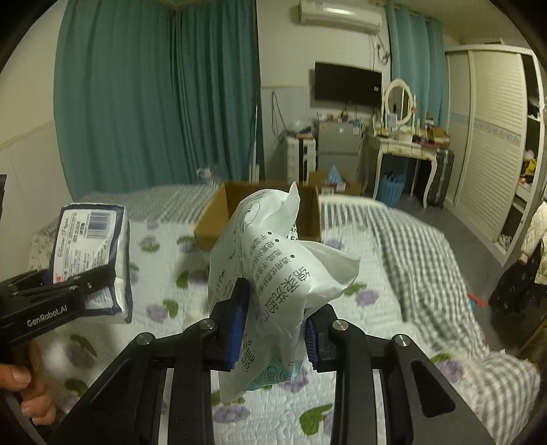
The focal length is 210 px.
Q: Is point x=162, y=124 less than 4000 millimetres from the camera?
A: yes
Q: distance from camera to point x=194, y=254? Report lengths in mm. Leave out the unit.
A: 454
Q: point x=157, y=238 further than 850 millimetres from cam
A: no
Q: Estimate depth: point x=187, y=187. Report lengths in mm. Leave out the unit.
A: 701
Q: How far does point x=111, y=178 lie from the point of view of this shot? Report lengths in mm. Leave out the unit.
A: 1090
